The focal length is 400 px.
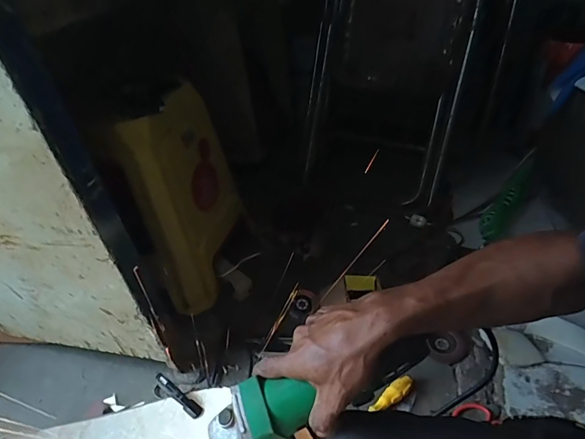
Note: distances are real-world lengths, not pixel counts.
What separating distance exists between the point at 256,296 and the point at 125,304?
35.3 centimetres

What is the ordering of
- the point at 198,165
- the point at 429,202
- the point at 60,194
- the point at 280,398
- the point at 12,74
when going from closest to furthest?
the point at 280,398 < the point at 12,74 < the point at 60,194 < the point at 198,165 < the point at 429,202

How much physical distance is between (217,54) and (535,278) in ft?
3.300

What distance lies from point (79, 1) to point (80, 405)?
746 millimetres

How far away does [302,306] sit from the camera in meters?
0.947

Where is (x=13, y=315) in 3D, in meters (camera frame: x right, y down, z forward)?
(-0.584, 0.202, 0.832)

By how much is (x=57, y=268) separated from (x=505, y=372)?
850 millimetres

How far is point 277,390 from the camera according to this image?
1.316ft

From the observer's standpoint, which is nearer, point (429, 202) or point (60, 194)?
point (60, 194)

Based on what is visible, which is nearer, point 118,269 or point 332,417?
point 332,417

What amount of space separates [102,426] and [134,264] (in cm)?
25.8

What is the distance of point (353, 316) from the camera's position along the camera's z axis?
37.1 centimetres

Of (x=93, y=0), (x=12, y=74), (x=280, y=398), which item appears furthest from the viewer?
(x=93, y=0)

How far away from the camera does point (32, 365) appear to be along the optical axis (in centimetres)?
89.3

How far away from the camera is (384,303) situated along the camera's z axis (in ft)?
1.208

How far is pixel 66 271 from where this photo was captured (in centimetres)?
68.1

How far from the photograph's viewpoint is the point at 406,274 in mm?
1047

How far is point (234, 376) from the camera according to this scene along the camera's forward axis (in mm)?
836

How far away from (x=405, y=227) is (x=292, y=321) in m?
0.450

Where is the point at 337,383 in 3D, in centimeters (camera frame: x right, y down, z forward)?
(4.1, 14.9, 36.2)

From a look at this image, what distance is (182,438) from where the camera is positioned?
1.606 feet

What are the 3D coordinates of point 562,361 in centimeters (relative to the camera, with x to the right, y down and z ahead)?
(53.2, 28.1, 79.1)
